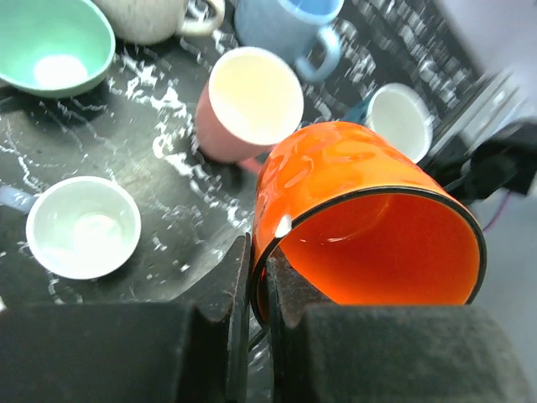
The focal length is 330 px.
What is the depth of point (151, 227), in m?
0.318
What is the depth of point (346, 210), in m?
0.178
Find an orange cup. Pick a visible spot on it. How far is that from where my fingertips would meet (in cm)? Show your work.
Where the fingertips would meet: pixel (258, 245), depth ≈ 14.9 cm
Orange cup: pixel (361, 222), depth ≈ 18.0 cm
Forward = object depth − fingertip depth = 18.0 − 14.9 = 3.1 cm
Right of the fingertips ≈ 5.6 cm
Down from the fingertips ≈ -0.9 cm
Straight-line distance = √(forward² + right² + down²) = √(3.1² + 5.6² + (-0.9)²) = 6.5 cm
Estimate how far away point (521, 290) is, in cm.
52.1
